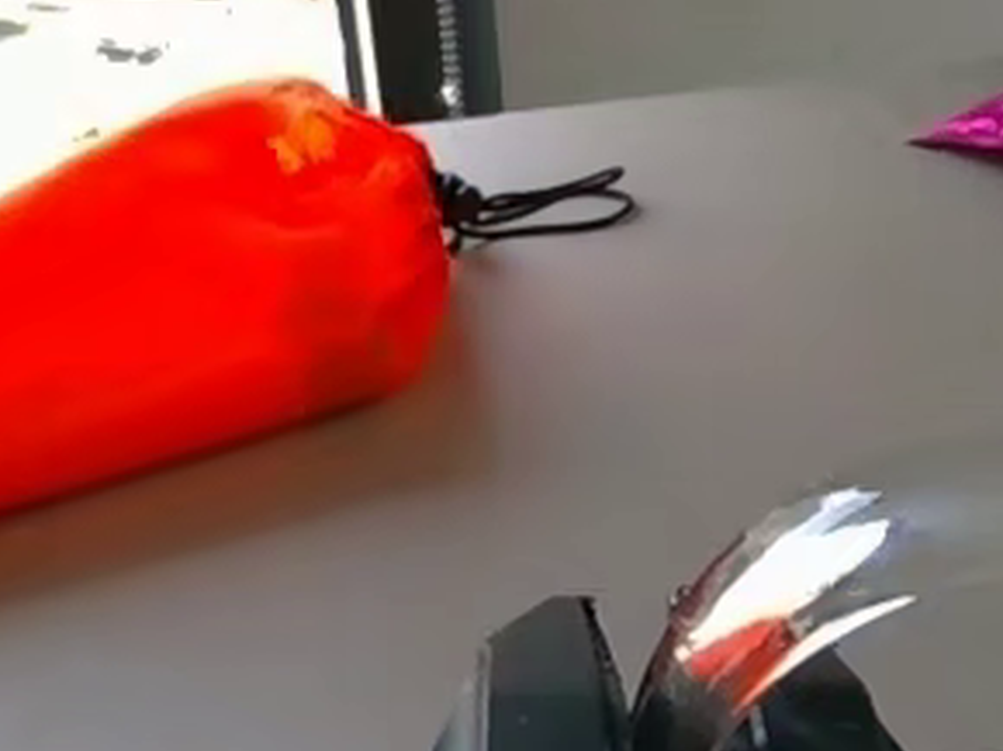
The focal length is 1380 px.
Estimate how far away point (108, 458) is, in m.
0.277
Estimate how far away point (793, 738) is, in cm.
7.5
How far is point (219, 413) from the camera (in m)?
0.281
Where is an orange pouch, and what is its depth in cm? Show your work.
Position in the image: (233, 275)
Opposite edges: (17, 193), (103, 478)
Size in the image = √((103 − 17)² + (478 − 193)²) = 298 px
True size ≈ 6.2 cm
Depth = focal length × true size ÷ size in the image = 1380 × 6.2 ÷ 298 = 28.7 cm
